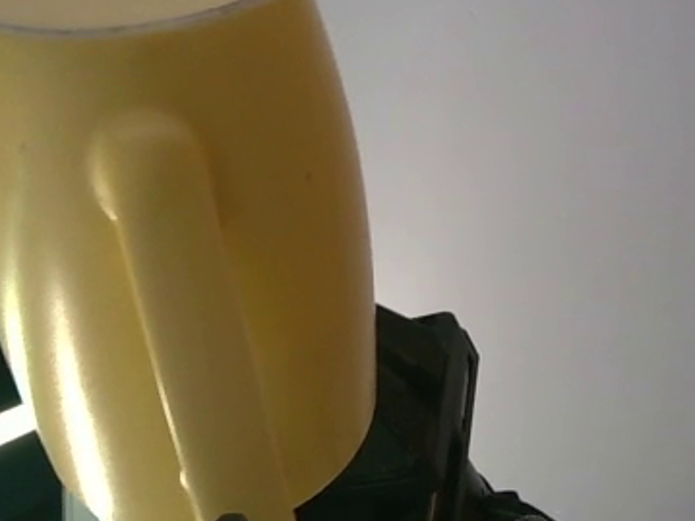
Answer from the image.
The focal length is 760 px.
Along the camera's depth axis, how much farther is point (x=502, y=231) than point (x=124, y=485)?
Approximately 56.5 cm
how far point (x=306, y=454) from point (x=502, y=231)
Approximately 58.0 cm
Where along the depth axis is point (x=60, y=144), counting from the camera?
Approximately 11.0 cm
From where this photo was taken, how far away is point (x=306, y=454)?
Approximately 15.3 cm
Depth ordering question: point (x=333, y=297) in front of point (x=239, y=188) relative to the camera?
No
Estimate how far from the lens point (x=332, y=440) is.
Approximately 15.7 cm
